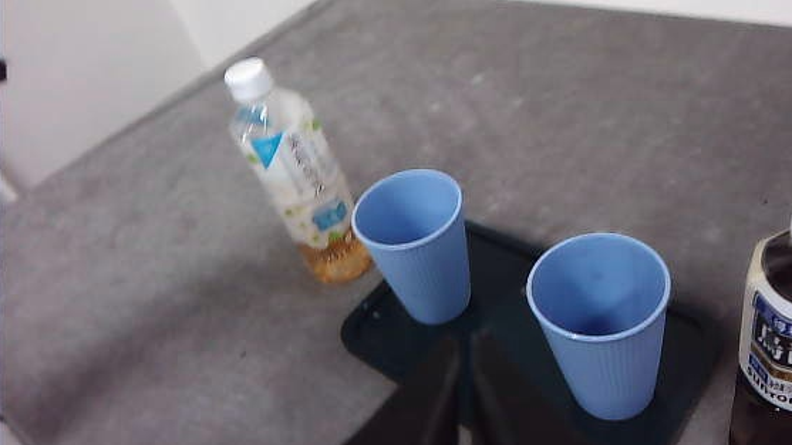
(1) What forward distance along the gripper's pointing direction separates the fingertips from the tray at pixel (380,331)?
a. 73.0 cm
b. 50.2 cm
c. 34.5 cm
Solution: c
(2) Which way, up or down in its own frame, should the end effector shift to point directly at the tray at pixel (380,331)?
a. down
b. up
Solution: a
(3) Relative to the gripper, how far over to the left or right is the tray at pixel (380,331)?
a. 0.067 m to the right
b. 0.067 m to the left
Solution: b
